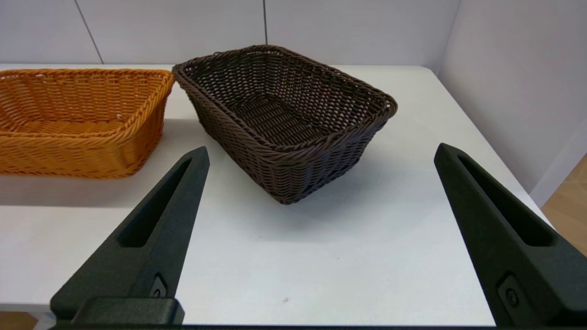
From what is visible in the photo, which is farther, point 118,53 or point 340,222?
point 118,53

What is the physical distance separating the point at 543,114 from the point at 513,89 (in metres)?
0.072

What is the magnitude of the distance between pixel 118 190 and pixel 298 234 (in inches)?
9.58

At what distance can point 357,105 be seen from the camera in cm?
40.5

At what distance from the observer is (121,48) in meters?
0.692

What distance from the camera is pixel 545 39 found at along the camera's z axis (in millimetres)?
397

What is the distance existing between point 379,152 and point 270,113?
0.636ft

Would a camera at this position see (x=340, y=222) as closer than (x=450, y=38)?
Yes

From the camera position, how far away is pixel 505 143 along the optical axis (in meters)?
0.469

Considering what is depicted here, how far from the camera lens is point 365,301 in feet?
0.840

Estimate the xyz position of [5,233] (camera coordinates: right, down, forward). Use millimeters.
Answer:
(-320, 74, 328)

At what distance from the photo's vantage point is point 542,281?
0.067m

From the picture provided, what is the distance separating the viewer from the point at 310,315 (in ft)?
0.813

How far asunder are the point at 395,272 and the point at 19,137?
43.4cm

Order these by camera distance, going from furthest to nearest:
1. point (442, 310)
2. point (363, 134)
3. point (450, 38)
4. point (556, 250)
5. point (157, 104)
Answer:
point (450, 38)
point (157, 104)
point (363, 134)
point (442, 310)
point (556, 250)

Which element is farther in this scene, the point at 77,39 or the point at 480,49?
the point at 77,39

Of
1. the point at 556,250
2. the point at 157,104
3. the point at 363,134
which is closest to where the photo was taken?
the point at 556,250

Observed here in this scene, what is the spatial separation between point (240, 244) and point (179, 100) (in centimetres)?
39.0

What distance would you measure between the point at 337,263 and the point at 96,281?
24.6 cm

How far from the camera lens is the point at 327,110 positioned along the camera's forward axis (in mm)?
451

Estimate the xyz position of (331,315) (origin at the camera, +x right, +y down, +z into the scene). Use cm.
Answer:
(3.1, 12.4, 24.7)

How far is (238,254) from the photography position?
298 mm

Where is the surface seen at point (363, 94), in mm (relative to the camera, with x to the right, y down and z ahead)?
(93, -96, 393)
